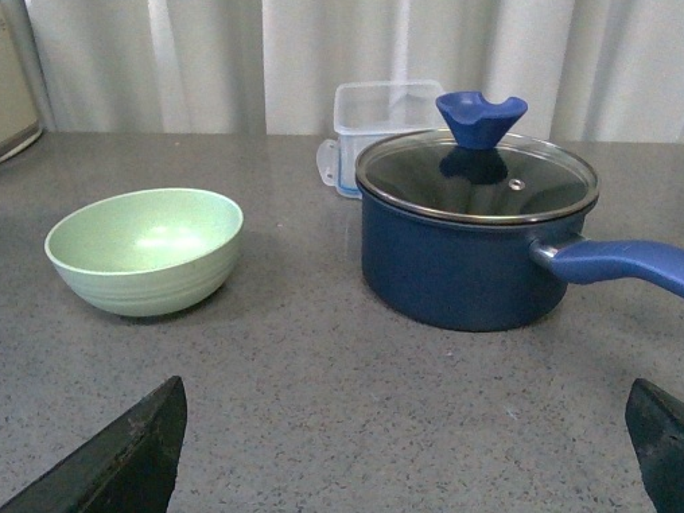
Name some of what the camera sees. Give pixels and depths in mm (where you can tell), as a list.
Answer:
- pale green bowl (146, 249): 434 mm
- glass lid (478, 187)

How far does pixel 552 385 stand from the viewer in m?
0.32

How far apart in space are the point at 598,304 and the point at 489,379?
0.12 m

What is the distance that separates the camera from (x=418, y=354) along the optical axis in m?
0.34

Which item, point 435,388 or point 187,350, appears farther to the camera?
point 187,350

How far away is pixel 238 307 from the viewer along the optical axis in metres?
0.39

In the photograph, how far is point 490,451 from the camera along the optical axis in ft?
0.90

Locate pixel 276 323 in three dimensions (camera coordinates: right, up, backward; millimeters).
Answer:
(-45, -47, -374)

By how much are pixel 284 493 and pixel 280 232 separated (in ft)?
0.93

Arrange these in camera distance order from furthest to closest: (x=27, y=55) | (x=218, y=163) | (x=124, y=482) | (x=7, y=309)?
(x=27, y=55) > (x=218, y=163) > (x=7, y=309) > (x=124, y=482)

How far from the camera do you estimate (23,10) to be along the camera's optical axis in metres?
0.70

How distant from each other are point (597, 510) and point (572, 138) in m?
0.63

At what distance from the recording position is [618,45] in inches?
27.14

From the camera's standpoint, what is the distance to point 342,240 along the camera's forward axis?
1.588 ft

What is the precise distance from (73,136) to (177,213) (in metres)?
0.44

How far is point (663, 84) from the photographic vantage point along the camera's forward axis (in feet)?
2.28

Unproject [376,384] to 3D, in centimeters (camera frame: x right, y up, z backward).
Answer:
(2.1, -7.7, -31.9)
